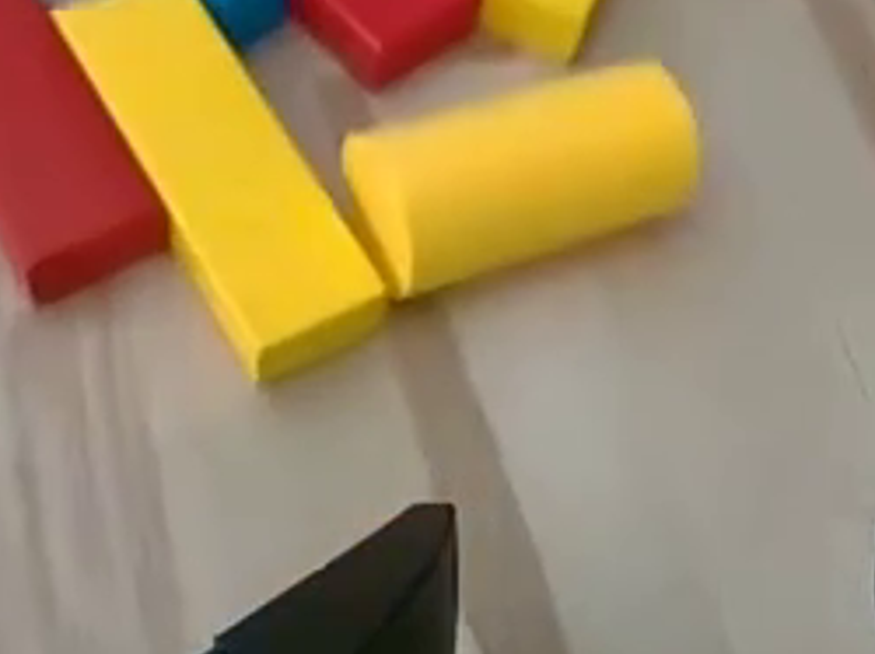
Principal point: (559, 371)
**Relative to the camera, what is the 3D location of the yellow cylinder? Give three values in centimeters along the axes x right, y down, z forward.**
(-1.1, -3.2, 19.3)

